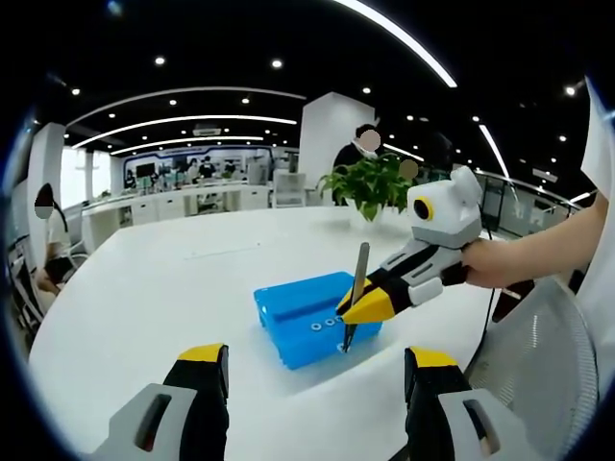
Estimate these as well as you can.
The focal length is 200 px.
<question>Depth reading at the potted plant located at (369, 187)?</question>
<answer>approximately 28 inches</answer>
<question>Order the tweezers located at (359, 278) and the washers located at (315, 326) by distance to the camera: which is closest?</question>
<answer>the tweezers</answer>
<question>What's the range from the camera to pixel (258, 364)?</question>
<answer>approximately 9 inches</answer>
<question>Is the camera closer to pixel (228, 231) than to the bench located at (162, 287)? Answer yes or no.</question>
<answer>no</answer>
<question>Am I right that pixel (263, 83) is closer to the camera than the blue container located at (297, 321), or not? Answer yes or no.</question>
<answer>no</answer>
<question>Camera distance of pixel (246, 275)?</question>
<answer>approximately 17 inches</answer>
